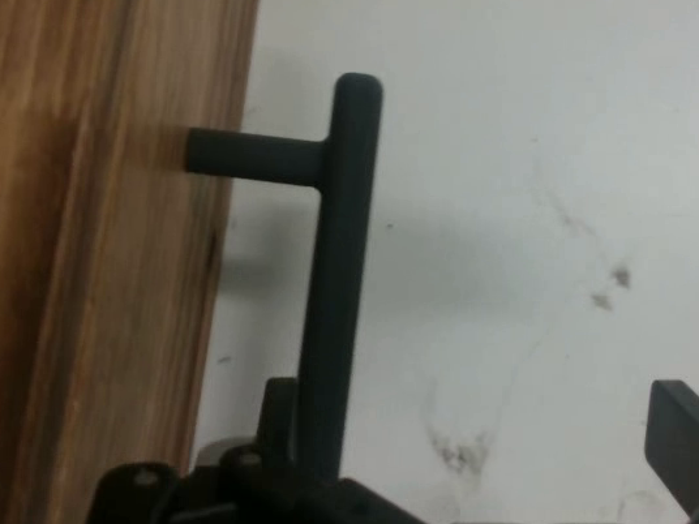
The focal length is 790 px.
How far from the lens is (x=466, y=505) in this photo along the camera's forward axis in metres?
0.273

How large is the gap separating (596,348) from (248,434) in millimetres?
127

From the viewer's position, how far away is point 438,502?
273 mm

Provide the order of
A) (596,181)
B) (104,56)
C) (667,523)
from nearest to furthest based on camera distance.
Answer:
(104,56) → (667,523) → (596,181)

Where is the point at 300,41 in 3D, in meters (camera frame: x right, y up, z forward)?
(-0.019, 0.087, 0.308)

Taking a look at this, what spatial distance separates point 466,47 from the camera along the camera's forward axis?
30.6 cm

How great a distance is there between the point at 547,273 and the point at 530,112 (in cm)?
6.2

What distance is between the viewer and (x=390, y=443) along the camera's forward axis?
0.277m

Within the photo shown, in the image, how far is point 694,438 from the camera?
15.2 cm

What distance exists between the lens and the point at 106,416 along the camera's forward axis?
0.182m

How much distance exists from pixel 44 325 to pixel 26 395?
1.4 cm

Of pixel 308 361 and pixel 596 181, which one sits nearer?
pixel 308 361

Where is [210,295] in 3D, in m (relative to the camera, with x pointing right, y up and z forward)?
(-0.049, -0.012, 0.280)

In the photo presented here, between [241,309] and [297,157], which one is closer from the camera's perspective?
[297,157]

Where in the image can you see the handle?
[342,248]

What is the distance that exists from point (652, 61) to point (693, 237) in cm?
6.9

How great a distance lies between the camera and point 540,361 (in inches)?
11.11

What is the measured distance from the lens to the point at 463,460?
0.276m
